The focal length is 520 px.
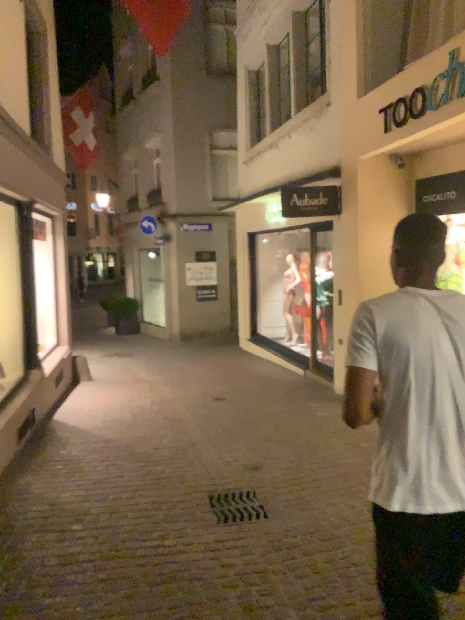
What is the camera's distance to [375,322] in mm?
1532

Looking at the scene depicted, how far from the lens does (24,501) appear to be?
12.1 feet

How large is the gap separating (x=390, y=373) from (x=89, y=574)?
7.08 feet

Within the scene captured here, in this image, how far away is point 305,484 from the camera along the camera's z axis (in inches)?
154

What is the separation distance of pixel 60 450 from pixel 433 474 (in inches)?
156

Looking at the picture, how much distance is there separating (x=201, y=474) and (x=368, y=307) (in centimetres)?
302

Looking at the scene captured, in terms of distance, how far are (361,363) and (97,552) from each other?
88.4 inches

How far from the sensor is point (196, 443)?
4.89 m

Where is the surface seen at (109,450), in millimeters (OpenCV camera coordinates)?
(-1109, 1333, 4723)

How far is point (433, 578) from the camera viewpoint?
68.1 inches

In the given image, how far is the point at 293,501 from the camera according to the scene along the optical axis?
3.65 meters

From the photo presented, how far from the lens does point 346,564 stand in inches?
112

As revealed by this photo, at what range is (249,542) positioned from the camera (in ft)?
10.2

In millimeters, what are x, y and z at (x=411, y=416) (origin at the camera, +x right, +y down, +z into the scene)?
(519, 327, 1503)

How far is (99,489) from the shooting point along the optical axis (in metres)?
3.90

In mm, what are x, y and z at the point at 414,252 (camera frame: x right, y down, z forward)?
(567, -159, 1619)

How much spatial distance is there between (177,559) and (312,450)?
1.98 meters
